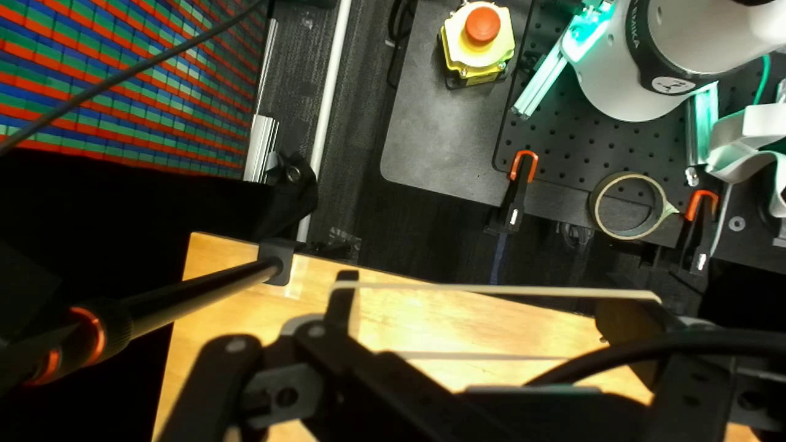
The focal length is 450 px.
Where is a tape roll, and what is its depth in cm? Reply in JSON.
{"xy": [664, 209], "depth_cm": 55.2}
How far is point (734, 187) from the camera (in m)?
0.55
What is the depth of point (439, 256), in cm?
143.4
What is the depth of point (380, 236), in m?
1.45
